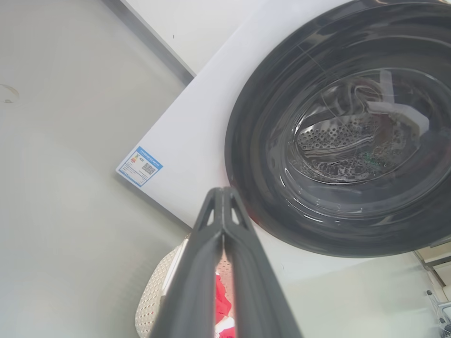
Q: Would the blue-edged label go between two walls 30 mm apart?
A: No.
